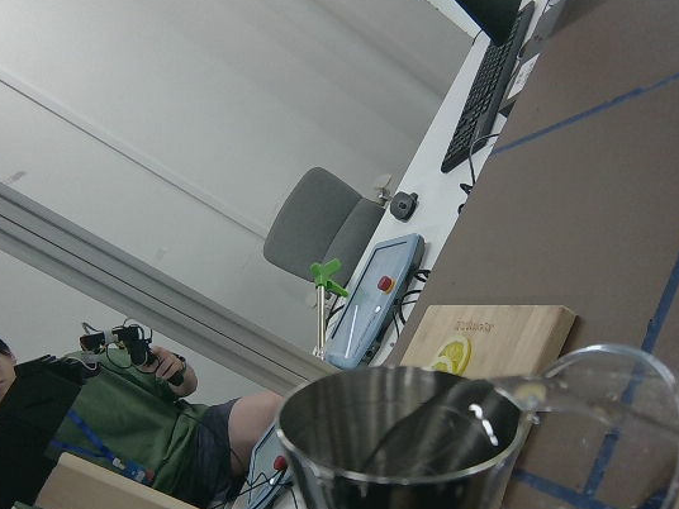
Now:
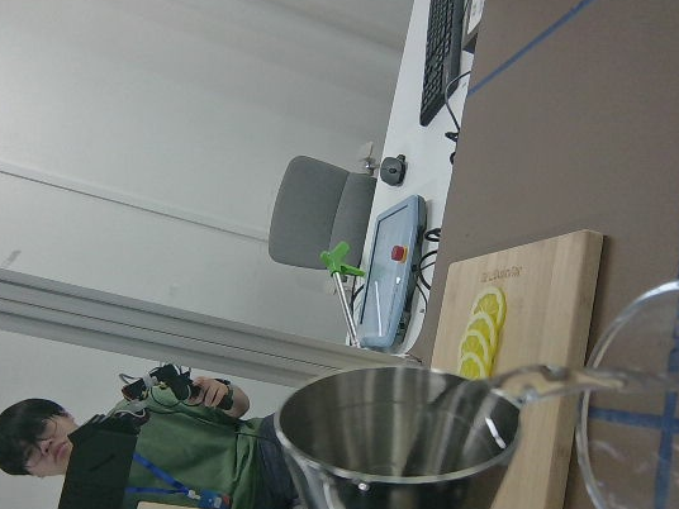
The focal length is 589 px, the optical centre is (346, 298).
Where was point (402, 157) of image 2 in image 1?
[414, 196]
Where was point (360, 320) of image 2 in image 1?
[331, 338]
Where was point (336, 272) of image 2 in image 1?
[321, 286]
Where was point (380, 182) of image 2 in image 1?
[388, 214]
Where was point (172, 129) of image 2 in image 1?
[205, 106]
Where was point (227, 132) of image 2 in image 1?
[256, 124]
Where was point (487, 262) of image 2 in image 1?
[463, 313]
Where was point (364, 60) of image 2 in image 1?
[405, 96]
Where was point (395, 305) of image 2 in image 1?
[368, 332]
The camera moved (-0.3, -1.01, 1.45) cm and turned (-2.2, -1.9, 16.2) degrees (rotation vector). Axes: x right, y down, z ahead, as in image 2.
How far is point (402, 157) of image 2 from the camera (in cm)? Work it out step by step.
Same point in image 1: (414, 196)
Lens distortion: small
With the camera's turn undone = (414, 196) rotated by (2.2, 1.9, -16.2) degrees = (399, 155)
Disparity in x = 399 - 402 = -3 px, too small to triangulate
Depth by eye ~ 133.0 cm
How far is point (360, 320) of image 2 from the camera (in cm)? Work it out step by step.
Same point in image 1: (331, 338)
Lens distortion: small
With the camera's turn undone = (331, 338) rotated by (2.2, 1.9, -16.2) degrees = (359, 315)
Disparity in y = 315 - 320 = -5 px, too small to triangulate
Depth by eye ~ 126.9 cm
